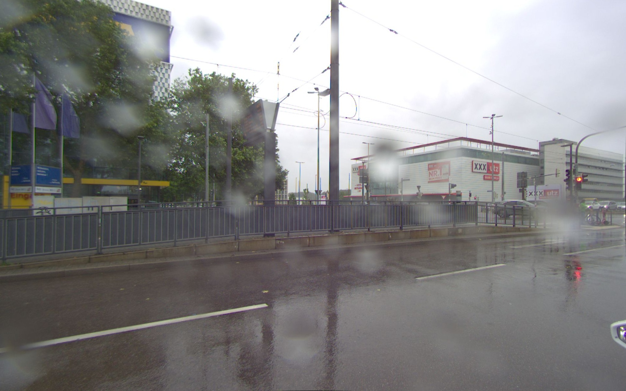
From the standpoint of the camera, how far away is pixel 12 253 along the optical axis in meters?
5.79

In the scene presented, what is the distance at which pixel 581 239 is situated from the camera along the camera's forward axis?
20.8 meters

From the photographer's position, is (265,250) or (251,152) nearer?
(265,250)

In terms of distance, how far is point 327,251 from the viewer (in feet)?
28.6

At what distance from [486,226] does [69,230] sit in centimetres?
1385

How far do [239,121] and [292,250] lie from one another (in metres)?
4.25

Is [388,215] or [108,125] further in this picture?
[108,125]

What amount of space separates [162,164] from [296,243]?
2731cm

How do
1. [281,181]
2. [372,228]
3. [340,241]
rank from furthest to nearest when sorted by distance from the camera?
[281,181] → [372,228] → [340,241]

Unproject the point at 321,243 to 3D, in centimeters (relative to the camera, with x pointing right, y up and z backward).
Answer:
(18, -124, -899)

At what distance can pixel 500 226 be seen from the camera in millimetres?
13980

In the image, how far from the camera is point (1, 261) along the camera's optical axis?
5.73m

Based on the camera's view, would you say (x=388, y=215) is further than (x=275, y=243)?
Yes

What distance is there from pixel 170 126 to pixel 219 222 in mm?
32050

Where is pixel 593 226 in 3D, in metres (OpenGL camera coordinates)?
(15.47, -1.52, -17.84)

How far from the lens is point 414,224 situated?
11.5m

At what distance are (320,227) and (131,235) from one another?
470 cm

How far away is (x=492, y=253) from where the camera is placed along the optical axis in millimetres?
13819

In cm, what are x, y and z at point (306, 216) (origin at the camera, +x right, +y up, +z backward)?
(-24, -49, -905)

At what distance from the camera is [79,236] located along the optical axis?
6.32 m

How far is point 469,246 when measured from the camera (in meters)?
12.8

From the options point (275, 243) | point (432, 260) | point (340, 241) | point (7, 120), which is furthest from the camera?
point (7, 120)

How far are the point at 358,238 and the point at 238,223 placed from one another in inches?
148
